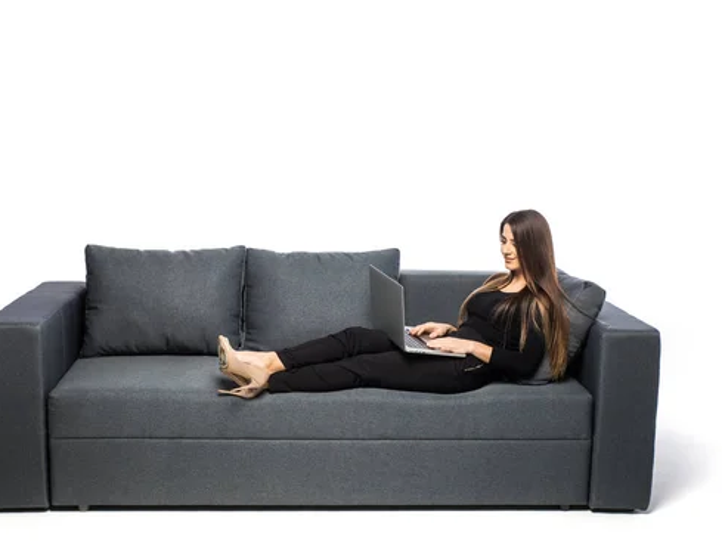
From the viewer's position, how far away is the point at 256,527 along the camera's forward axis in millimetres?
4574

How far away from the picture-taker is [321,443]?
4.71 meters

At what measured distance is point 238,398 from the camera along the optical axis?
4709mm

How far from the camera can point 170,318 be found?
5340mm

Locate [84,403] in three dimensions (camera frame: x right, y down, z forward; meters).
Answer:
(-0.97, 0.47, 4.67)

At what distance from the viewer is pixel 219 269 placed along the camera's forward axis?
546 centimetres

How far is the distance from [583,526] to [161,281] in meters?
1.95

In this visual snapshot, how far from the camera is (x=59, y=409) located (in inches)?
183

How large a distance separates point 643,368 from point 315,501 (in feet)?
4.13

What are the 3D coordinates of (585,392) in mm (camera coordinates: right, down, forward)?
(816, 440, 4850)

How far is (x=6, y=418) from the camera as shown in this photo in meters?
4.62

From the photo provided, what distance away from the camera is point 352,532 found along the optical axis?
4.54m

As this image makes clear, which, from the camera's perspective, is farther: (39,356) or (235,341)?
(235,341)

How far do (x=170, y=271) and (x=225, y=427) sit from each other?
965mm

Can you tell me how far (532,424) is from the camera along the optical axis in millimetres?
4765

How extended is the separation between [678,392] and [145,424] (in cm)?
285

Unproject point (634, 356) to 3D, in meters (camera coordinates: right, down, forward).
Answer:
(0.97, 0.30, 4.75)

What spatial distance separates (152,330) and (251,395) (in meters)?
0.79

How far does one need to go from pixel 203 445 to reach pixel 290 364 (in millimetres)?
445
